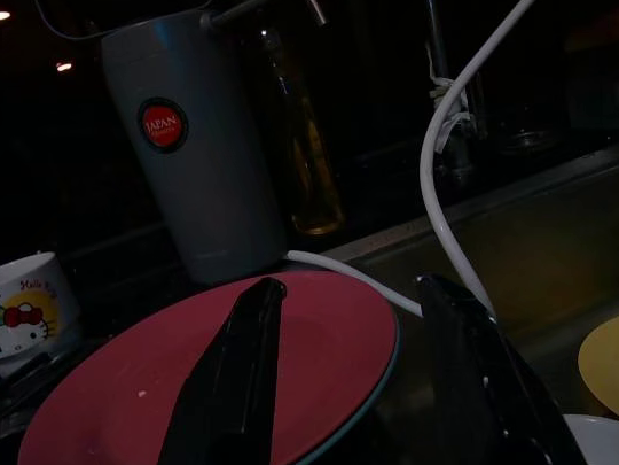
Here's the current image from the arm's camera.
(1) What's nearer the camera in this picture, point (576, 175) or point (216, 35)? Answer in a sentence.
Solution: Point (216, 35) sits closer.
